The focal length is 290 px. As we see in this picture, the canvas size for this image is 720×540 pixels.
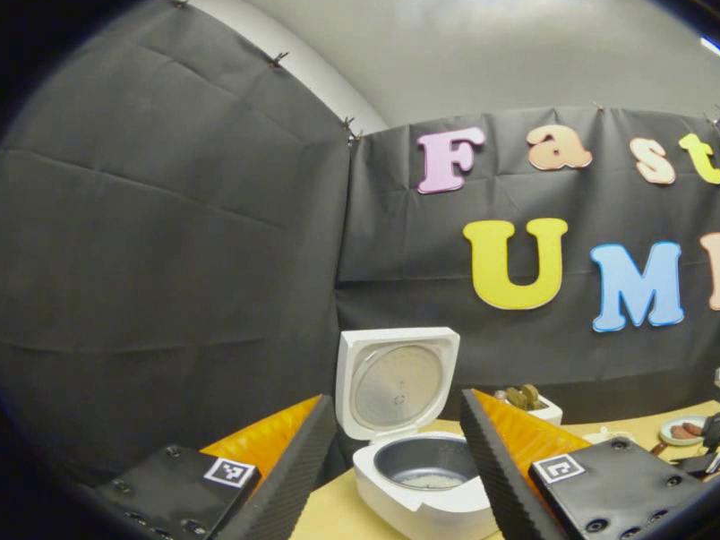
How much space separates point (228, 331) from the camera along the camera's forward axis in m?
0.737

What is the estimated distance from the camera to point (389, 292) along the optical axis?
1085 mm

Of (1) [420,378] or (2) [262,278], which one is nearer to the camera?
(1) [420,378]

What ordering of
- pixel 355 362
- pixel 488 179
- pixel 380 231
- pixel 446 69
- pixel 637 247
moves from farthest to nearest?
pixel 446 69 → pixel 380 231 → pixel 488 179 → pixel 637 247 → pixel 355 362

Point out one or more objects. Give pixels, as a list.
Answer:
- plate (684,431)

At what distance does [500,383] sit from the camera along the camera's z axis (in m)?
0.800

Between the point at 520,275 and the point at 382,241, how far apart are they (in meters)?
0.563

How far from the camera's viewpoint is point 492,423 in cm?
9.8

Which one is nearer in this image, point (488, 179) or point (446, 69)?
point (488, 179)

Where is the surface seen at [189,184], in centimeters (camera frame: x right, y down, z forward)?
(-45.3, -24.9, 62.2)

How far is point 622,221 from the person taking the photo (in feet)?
2.132

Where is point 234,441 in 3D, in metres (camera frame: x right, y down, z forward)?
(-0.055, 0.079, 0.090)

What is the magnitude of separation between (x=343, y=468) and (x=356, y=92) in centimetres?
367.4

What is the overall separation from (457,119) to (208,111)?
42.52 inches

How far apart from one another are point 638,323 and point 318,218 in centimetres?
129.0

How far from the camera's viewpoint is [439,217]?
105.0 centimetres

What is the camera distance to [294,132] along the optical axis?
1027mm

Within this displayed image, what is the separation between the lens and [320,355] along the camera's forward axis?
43.44 inches
